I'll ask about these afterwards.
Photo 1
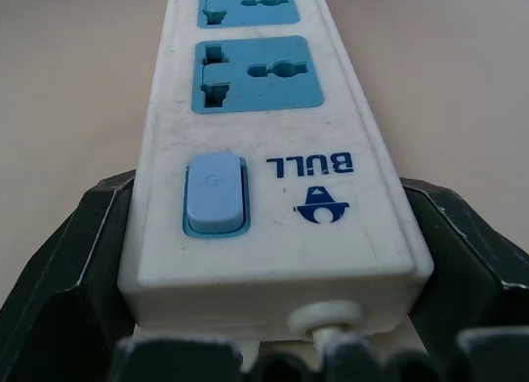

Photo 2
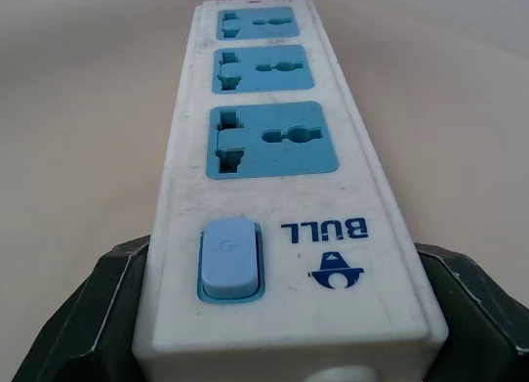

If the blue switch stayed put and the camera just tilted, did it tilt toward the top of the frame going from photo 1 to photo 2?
Yes
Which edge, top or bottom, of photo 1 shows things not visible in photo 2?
Bottom
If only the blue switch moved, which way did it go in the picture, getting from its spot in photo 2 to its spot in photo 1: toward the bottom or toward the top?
Toward the top
